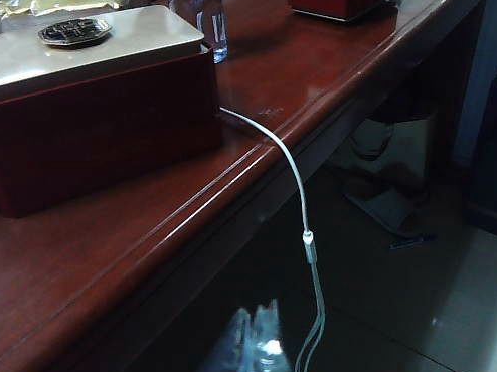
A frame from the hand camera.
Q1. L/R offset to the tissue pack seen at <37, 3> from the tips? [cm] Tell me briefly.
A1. Looks like 20.6 centimeters to the left.

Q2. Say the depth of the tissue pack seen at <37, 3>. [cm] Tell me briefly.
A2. Maybe 38.0 centimeters.

